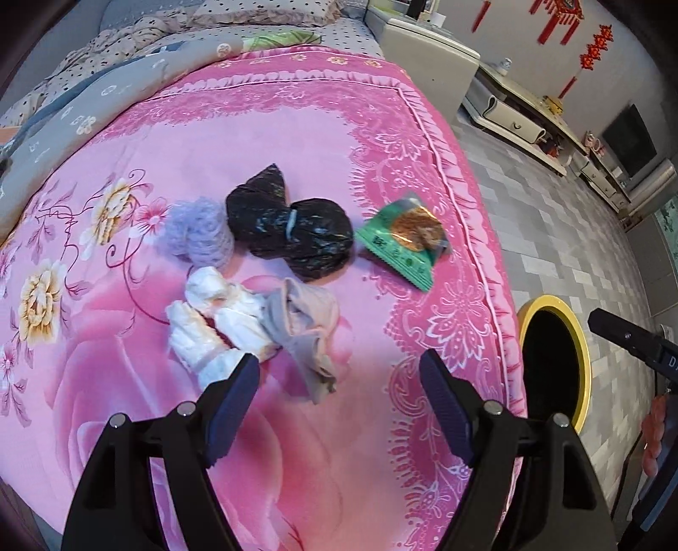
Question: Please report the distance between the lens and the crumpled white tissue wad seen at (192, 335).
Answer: 0.146 m

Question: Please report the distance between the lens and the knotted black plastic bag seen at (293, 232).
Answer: 0.193 m

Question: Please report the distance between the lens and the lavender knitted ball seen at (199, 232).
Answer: 0.167 m

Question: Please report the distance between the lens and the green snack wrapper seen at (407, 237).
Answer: 0.216 m

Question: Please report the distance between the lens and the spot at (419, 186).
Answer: 0.273 m

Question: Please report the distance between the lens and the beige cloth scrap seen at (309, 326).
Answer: 0.161 m

